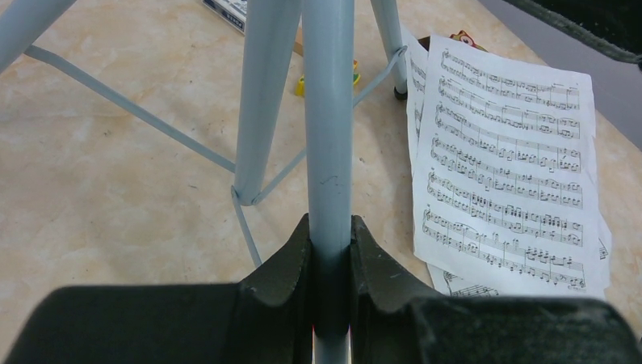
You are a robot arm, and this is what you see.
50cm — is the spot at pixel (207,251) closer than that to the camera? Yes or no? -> yes
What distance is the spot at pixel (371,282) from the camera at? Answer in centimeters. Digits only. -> 7.9
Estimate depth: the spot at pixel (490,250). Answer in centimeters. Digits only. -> 32.8
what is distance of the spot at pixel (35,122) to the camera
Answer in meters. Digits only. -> 0.282
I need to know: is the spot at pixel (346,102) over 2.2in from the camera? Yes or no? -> yes
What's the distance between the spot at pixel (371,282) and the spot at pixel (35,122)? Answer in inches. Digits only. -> 12.6
